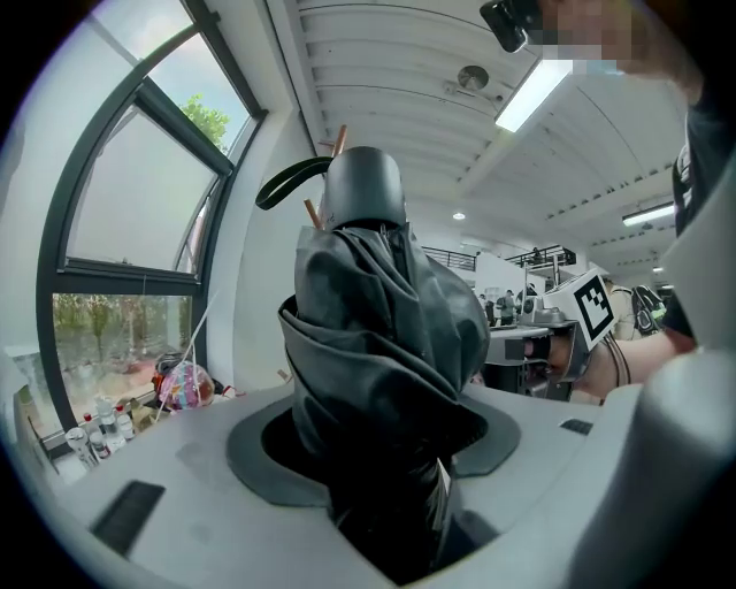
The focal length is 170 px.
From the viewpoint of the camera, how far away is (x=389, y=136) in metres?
1.512

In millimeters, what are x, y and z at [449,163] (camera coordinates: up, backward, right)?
(1616, -1766, 980)

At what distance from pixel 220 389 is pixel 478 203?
11.767 ft

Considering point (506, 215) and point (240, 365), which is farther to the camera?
point (506, 215)

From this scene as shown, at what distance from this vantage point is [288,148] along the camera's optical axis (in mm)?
1107

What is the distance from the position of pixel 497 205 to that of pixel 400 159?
1.685 metres

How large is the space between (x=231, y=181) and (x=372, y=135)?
1512 mm

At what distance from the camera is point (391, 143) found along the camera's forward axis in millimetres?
1609

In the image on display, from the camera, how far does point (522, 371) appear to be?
15.0 cm

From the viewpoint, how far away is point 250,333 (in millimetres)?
921

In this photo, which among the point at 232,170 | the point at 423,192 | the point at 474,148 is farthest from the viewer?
the point at 423,192

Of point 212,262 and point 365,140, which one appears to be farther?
point 365,140

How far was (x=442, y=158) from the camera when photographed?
1.701 m

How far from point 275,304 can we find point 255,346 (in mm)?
304

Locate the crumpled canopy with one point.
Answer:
[378, 344]

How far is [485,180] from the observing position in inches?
73.35

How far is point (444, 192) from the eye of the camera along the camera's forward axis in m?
2.134

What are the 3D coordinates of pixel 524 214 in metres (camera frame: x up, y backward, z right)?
(1.335, -2.215, 2.614)
